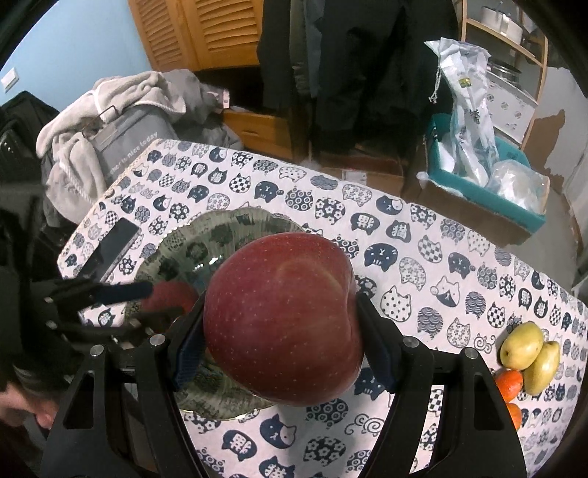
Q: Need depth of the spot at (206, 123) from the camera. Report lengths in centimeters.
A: Around 78.1 cm
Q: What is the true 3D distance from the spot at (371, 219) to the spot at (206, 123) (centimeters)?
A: Around 78.0 cm
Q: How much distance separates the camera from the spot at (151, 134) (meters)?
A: Around 0.470 m
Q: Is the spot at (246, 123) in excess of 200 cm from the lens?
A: No
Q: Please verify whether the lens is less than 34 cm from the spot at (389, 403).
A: Yes
